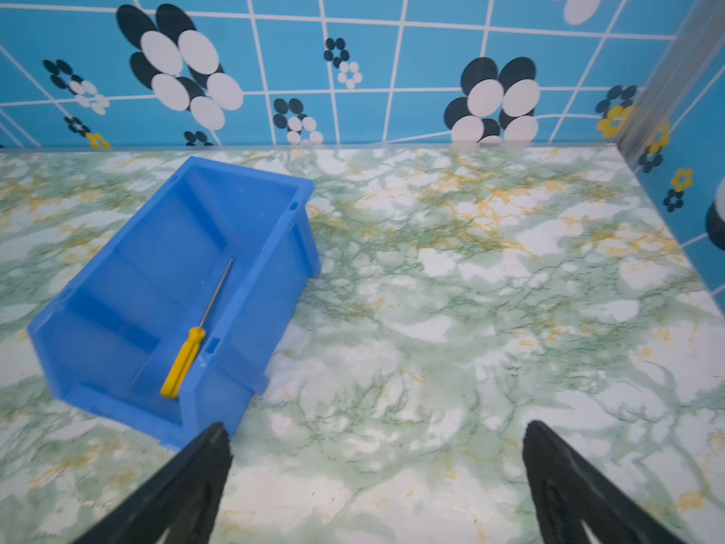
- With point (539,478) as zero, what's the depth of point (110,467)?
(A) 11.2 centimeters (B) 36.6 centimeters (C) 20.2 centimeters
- (C) 20.2 centimeters
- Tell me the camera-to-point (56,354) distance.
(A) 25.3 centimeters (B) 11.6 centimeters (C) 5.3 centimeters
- (A) 25.3 centimeters
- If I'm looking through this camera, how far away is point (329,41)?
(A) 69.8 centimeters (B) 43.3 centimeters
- (B) 43.3 centimeters
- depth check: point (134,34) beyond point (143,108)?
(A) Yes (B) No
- (B) No
